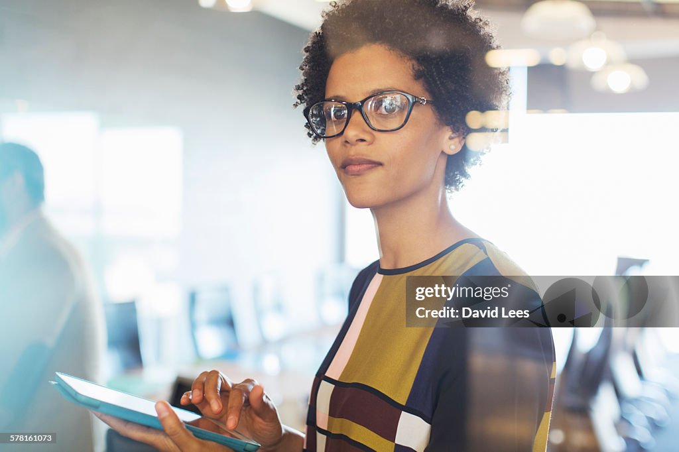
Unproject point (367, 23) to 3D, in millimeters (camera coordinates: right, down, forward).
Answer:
(45, -330, 915)

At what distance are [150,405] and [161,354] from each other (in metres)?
0.54

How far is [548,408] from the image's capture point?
0.82m

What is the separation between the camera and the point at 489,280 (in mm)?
882

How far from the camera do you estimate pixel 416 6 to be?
3.00 ft

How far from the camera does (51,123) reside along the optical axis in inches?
45.3

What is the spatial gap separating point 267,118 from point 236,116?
13cm

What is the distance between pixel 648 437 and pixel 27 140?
4.24 ft

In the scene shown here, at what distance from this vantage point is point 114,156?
48.8 inches

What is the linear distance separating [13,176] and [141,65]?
1.16 feet

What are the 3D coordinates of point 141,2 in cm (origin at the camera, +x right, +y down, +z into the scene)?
(-41, -46, 116)

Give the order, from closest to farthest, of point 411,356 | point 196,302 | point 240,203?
point 411,356 < point 240,203 < point 196,302

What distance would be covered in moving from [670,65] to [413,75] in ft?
1.39

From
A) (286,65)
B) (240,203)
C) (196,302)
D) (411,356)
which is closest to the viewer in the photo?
(411,356)

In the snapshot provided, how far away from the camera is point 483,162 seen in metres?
0.91

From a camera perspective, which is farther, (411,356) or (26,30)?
(26,30)

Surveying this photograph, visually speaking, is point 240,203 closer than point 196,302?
Yes

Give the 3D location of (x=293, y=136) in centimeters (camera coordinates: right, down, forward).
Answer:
(-9, -17, 107)

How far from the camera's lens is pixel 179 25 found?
1188mm

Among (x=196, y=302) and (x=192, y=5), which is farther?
(x=196, y=302)

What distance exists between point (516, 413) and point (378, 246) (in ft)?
1.14

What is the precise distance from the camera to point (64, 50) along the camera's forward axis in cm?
114

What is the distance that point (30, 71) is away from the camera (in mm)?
1152
